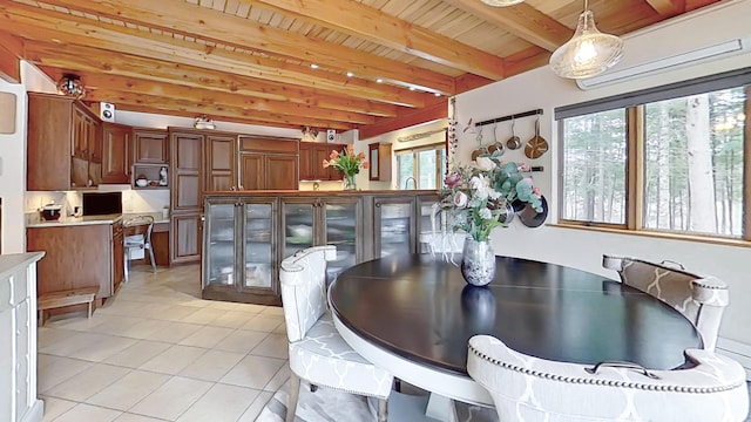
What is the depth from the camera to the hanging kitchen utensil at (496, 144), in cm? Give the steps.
Edges: (496, 123), (496, 156)
Real span across the line of sight ≈ 36.2 cm
Apparent span = 156 - 123 = 33 px
Focal length ≈ 360 px
Distance from the camera = focal length × real span / apparent span = 360 × 36.2 / 33 = 394.9 cm
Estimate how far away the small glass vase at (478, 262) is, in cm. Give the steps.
Edges: (473, 238), (473, 286)
Real span across the line of sight ≈ 22.2 cm
Apparent span = 286 - 238 = 48 px
Distance from the camera = focal length × real span / apparent span = 360 × 22.2 / 48 = 166.5 cm
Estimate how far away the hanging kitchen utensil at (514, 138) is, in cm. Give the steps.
Edges: (511, 121), (519, 148)
Real span across the line of sight ≈ 29.8 cm
Apparent span = √((519 - 511)² + (148 - 121)²) = 28 px
Distance from the camera = focal length × real span / apparent span = 360 × 29.8 / 28 = 383.1 cm
